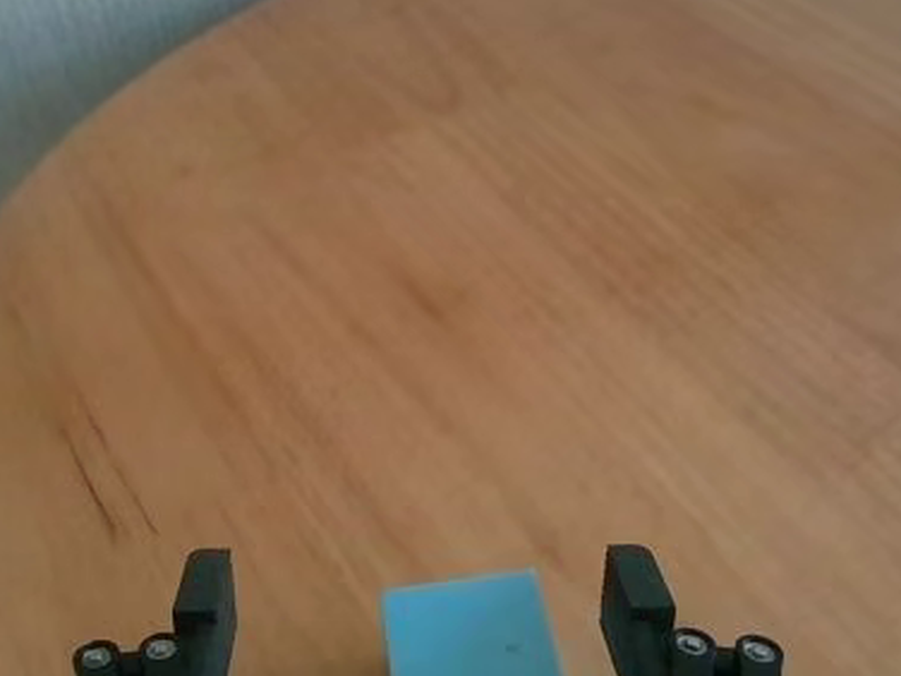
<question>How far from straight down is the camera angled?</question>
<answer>40 degrees</answer>
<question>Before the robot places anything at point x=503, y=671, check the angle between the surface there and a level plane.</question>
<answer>2 degrees</answer>
